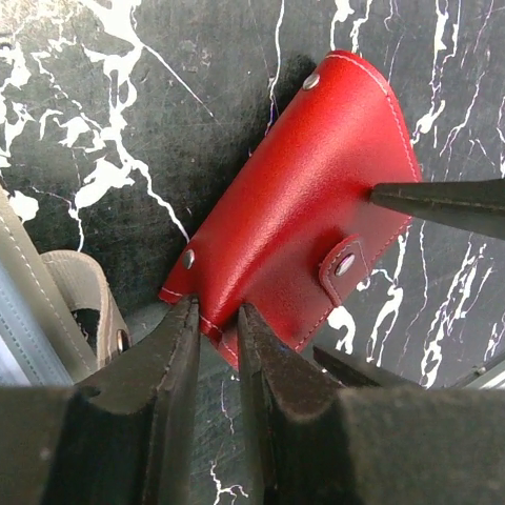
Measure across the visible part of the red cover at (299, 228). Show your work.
Actual size ≈ 10.1 cm
Endpoints: (213, 342), (396, 102)
Apparent size = √((396 − 213)² + (342 − 102)²) = 302 px
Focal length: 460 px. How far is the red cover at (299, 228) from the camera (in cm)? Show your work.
Depth = focal length × actual size ÷ apparent size = 460 × 10.1 ÷ 302 = 15.4 cm
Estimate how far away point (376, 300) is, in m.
0.246
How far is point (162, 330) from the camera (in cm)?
11.2
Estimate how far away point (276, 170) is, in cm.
14.4
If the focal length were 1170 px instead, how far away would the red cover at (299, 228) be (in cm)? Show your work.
Depth = focal length × actual size ÷ apparent size = 1170 × 10.1 ÷ 302 = 39.1 cm
